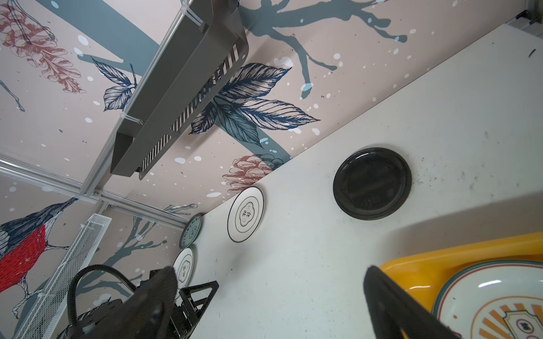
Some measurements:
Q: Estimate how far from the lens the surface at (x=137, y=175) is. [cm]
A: 69.0 cm.
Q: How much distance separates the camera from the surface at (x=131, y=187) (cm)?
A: 73.7 cm.
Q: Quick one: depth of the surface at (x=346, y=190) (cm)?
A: 42.7 cm.
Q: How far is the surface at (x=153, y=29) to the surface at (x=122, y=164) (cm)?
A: 26.3 cm.
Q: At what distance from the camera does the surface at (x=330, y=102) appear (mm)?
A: 502 mm.
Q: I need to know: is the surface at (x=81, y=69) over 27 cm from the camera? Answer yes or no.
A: Yes.
